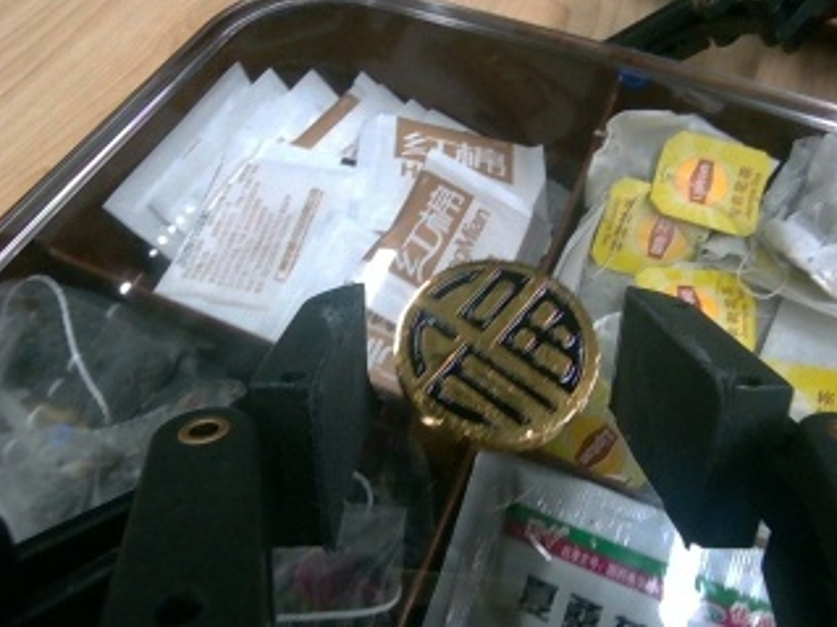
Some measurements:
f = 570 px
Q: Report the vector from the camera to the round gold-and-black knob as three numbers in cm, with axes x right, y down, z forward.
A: [0.9, 0.7, 8.9]
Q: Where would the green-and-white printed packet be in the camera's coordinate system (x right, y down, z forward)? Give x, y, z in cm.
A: [2.5, 4.8, 11.3]
